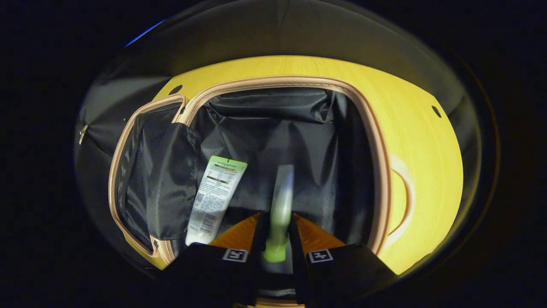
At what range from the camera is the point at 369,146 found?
0.11m

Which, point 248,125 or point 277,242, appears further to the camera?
point 248,125

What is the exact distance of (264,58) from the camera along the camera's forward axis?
0.29m

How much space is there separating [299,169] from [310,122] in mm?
77

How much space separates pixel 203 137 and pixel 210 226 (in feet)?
0.46

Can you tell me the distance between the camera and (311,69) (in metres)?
0.26

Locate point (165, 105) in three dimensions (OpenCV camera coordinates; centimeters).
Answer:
(-21.1, -11.4, 18.4)

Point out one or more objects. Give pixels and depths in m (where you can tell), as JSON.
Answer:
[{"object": "green cap", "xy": [280, 210], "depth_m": 0.129}, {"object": "beige handle", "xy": [411, 196]}]

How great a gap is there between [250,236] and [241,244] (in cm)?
1.4

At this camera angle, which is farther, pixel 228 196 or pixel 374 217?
pixel 228 196

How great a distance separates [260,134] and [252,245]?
157mm

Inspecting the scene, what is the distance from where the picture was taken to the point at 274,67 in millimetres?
267

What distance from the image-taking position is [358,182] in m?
0.12

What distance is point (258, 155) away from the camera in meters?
0.18

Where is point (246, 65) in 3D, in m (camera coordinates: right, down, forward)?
(-0.074, -0.281, 0.283)

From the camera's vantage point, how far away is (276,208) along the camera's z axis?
0.13m

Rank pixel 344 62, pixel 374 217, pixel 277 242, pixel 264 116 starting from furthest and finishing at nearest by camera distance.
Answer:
pixel 344 62 > pixel 264 116 > pixel 277 242 > pixel 374 217

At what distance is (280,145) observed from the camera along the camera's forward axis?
0.607 feet
